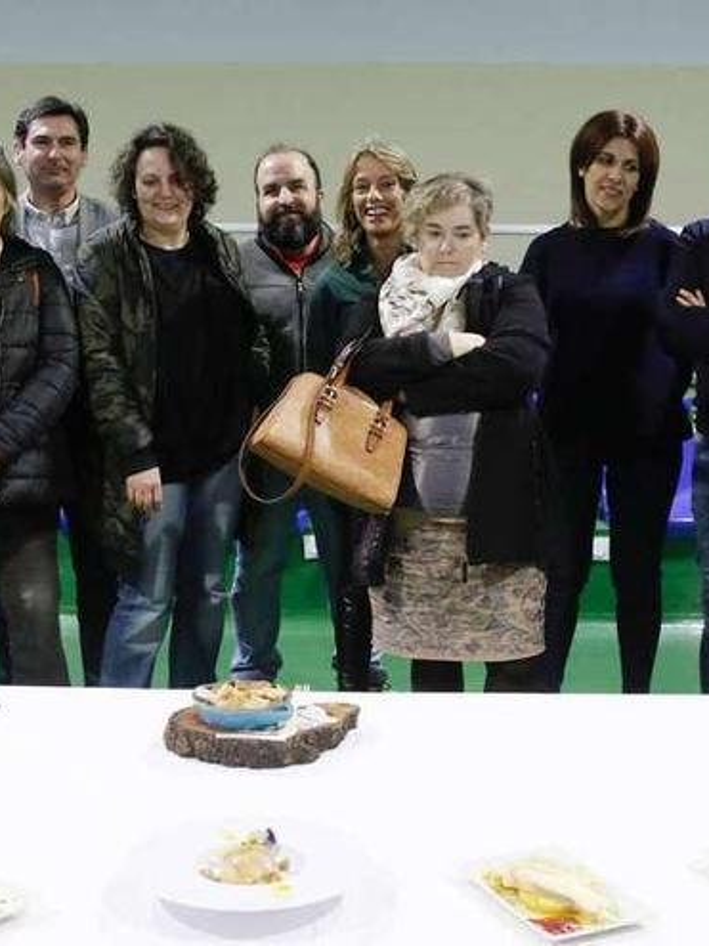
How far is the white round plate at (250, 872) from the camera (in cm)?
124.3
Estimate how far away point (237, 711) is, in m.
1.604
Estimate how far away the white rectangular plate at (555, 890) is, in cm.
120.5
